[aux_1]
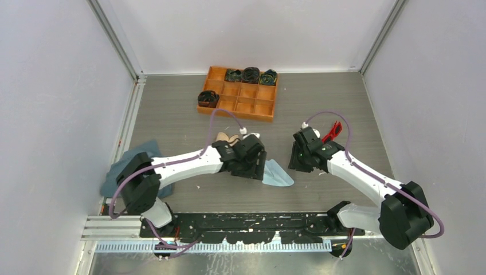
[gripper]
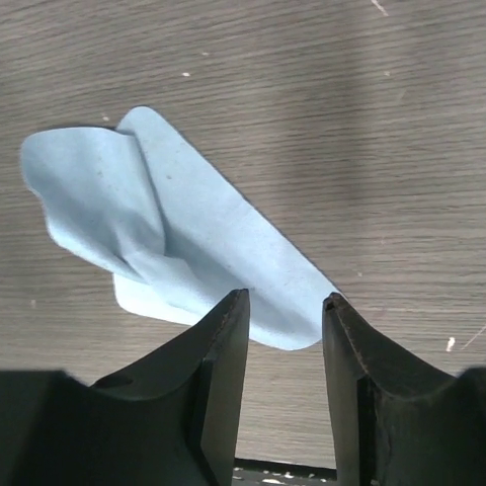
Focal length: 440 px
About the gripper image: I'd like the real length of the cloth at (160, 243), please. 0.151m
